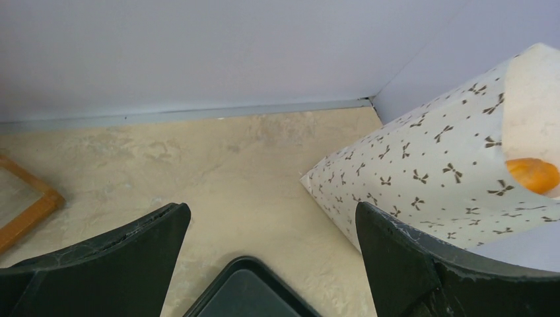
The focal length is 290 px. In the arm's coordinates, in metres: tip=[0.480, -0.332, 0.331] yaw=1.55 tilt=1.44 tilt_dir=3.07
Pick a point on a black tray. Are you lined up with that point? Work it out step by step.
Black tray: at (247, 293)
Spot straight below the gripper: (195, 294)
Offset right in the image ≈ 0.075 m
Offset up in the image ≈ 0.007 m
Image right, in the arm's axes = (cos(yaw), sin(yaw)) = (cos(1.55), sin(1.55)) = (0.021, 1.000)
Image up, in the arm's axes = (-sin(yaw), cos(yaw)) = (-1.000, 0.021)
Move = offset right × image right + offset up × image up = 0.075 × (0.021, 1.000) + 0.007 × (-1.000, 0.021) = (-0.005, 0.075) m
New position = tip + move = (0.480, -0.332) + (-0.005, 0.075) = (0.475, -0.257) m
Distance to move = √((-0.005)² + 0.075²) = 0.075 m
Lined up (within 0.02 m)? 0.075 ≥ 0.02, so no
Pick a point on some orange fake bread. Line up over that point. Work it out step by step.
Orange fake bread: at (535, 174)
Spot straight below the gripper: (195, 294)
Offset right in the image ≈ 0.336 m
Offset up in the image ≈ 0.109 m
Image right, in the arm's axes = (cos(yaw), sin(yaw)) = (cos(1.55), sin(1.55)) = (0.021, 1.000)
Image up, in the arm's axes = (-sin(yaw), cos(yaw)) = (-1.000, 0.021)
Move = offset right × image right + offset up × image up = 0.336 × (0.021, 1.000) + 0.109 × (-1.000, 0.021) = (-0.102, 0.338) m
New position = tip + move = (0.480, -0.332) + (-0.102, 0.338) = (0.378, 0.006) m
Distance to move = √((-0.102)² + 0.338²) = 0.353 m
Lined up before the move (within 0.02 m)? 0.353 ≥ 0.02, so no
